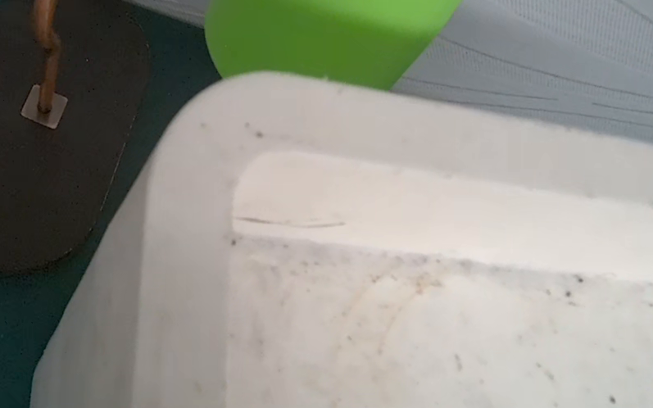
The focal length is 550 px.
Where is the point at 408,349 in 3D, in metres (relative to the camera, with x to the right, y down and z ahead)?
(0.016, 0.030, 0.133)

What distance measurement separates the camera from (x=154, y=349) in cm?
7.5

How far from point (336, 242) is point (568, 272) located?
0.066m

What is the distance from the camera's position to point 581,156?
0.127 m

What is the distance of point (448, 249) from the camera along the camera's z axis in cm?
14.3

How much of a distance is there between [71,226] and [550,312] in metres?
0.259

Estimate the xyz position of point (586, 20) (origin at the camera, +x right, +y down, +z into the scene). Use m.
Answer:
(0.180, -0.128, 0.484)

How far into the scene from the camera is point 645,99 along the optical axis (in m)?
0.561

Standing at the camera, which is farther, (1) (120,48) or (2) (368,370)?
(1) (120,48)

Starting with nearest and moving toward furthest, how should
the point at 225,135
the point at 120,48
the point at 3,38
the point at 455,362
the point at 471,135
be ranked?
the point at 225,135
the point at 471,135
the point at 455,362
the point at 3,38
the point at 120,48

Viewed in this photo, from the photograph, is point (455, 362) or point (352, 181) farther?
point (455, 362)

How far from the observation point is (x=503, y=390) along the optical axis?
0.143 meters

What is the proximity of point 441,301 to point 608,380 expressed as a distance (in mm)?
47

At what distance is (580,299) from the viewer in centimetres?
16.4

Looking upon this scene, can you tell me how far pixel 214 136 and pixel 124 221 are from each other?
2.3 centimetres

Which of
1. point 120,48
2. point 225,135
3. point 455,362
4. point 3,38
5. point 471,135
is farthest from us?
point 120,48

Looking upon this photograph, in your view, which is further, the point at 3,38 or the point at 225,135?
the point at 3,38

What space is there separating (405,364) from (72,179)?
0.868 feet

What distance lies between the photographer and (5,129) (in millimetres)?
311

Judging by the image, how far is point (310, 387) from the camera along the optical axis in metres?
0.118

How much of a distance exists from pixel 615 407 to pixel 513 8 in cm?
36.7

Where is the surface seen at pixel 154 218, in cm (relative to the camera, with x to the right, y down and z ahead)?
(-2.6, 0.2, 8.0)

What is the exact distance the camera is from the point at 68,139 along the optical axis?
33.1 cm
